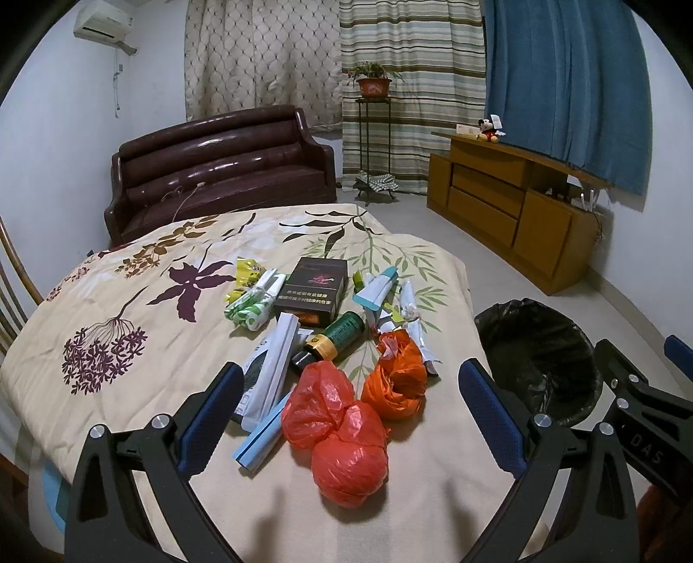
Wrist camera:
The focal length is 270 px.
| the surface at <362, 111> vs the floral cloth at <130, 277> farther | surface at <362, 111> |
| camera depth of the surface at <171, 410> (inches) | 6.4 |
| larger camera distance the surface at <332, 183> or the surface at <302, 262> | surface at <332, 183> |
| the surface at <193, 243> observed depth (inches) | 15.6 |
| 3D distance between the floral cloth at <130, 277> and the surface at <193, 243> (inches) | 5.1 |
